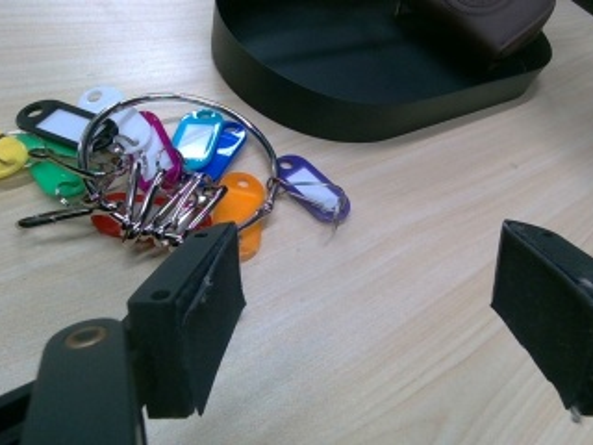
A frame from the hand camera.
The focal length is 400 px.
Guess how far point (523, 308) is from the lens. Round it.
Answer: It's roughly 8 cm from the lens.
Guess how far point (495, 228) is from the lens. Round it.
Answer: It's roughly 22 cm from the lens.
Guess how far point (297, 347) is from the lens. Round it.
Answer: It's roughly 16 cm from the lens.
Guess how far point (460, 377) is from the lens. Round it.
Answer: It's roughly 17 cm from the lens.
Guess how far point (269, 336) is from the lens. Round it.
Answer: It's roughly 16 cm from the lens.
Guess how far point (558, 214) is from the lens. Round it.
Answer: It's roughly 24 cm from the lens.
